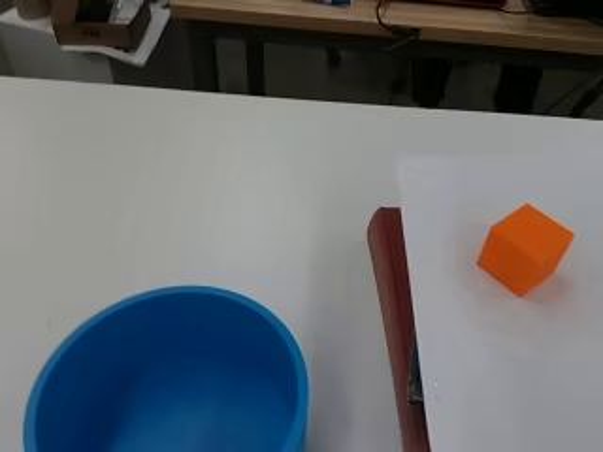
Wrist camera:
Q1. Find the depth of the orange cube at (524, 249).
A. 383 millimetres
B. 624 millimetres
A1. A

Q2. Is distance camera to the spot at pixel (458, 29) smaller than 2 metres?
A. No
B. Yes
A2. B

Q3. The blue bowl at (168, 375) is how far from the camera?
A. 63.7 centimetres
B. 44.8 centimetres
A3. B

